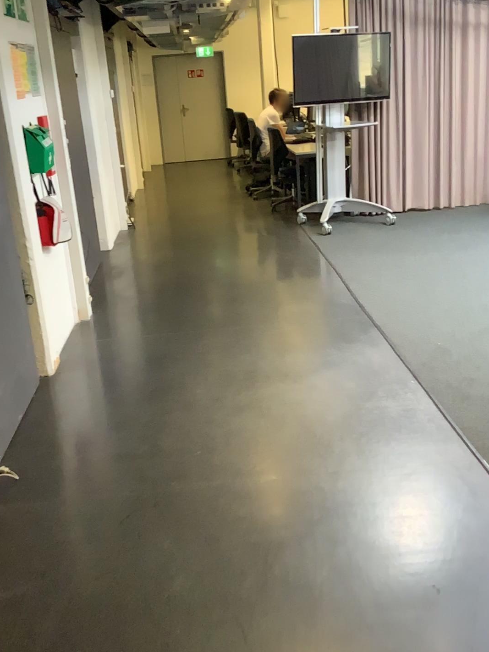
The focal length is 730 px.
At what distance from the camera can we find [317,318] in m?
4.77

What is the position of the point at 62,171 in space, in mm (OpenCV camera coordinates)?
(-1187, -1011, 4734)

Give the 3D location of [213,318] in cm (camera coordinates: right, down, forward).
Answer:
(-21, -5, 493)

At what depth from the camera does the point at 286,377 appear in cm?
392

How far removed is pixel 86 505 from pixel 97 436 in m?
0.59

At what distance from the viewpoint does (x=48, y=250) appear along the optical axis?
4.38 meters

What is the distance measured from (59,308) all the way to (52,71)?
1.53m

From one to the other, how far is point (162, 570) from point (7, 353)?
1436mm

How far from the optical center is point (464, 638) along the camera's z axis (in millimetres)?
2097

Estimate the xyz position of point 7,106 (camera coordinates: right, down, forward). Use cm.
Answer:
(-123, -114, 375)

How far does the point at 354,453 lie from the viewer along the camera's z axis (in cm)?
311

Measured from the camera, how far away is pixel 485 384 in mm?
3646

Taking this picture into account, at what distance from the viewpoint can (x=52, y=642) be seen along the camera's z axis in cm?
219

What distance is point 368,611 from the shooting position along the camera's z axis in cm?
222

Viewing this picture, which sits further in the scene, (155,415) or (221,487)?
(155,415)

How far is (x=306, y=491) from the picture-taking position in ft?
9.38

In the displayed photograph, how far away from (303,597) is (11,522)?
46.7 inches

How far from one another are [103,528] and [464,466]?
4.69 feet

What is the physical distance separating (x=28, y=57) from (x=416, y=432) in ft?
10.0
